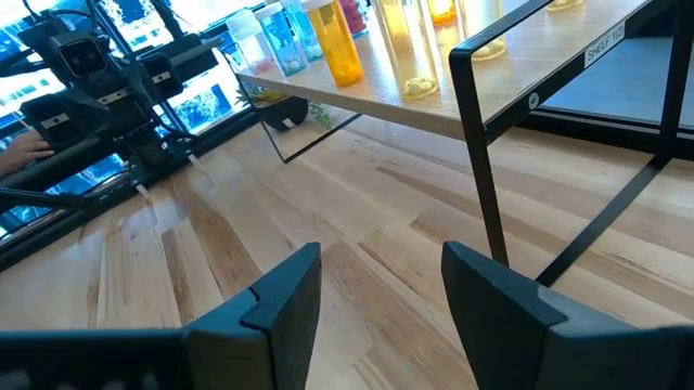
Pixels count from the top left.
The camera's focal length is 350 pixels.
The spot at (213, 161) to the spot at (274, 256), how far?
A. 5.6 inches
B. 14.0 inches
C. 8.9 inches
B.
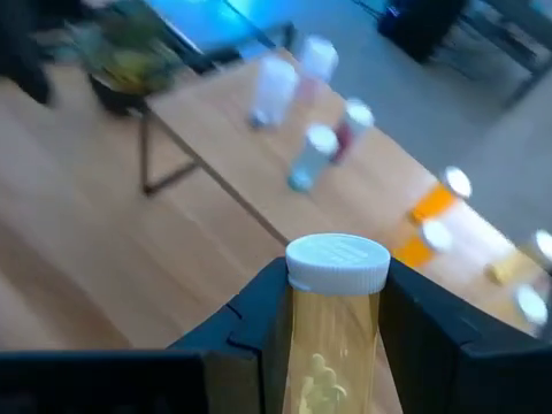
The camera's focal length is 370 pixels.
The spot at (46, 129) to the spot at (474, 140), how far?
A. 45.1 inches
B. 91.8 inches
B.
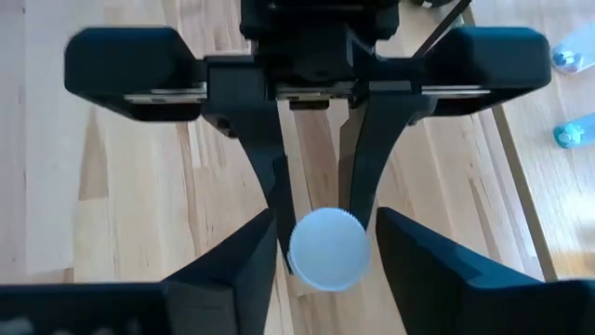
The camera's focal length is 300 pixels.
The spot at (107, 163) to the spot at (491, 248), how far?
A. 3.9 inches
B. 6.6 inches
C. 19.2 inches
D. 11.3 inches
C.
